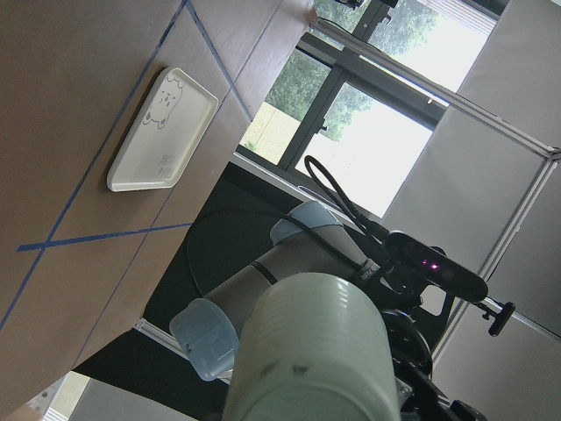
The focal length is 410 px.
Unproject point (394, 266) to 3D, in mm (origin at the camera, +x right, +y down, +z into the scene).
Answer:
(114, 53, 407)

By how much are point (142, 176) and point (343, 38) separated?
88.1cm

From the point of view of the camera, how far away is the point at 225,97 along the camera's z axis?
3.184 feet

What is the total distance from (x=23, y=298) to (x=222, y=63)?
0.55m

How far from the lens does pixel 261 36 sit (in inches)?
38.00

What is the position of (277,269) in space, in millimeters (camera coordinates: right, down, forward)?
(-4, 68, 491)

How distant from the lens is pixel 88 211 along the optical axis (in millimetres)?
642

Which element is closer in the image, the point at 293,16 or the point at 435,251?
the point at 435,251

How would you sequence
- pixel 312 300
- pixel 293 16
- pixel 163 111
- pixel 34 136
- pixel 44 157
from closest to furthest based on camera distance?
pixel 312 300 < pixel 34 136 < pixel 44 157 < pixel 163 111 < pixel 293 16

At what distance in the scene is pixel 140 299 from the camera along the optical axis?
1.27 m

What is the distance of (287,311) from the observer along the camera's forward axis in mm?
157

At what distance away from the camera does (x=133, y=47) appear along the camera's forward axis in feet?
1.69

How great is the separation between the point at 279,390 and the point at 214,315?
1.088ft

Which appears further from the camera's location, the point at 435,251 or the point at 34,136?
the point at 34,136

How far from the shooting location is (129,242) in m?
0.89

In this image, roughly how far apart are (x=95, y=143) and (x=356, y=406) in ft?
1.74

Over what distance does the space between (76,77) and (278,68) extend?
93.7cm

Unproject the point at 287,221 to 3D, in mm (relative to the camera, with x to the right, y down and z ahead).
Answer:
(9, 11, 544)

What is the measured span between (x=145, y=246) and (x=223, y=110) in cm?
39.2

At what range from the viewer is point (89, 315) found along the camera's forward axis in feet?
2.97

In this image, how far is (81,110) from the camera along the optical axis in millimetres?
488

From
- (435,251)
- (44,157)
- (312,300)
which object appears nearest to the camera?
(312,300)

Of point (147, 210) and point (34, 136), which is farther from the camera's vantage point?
point (147, 210)
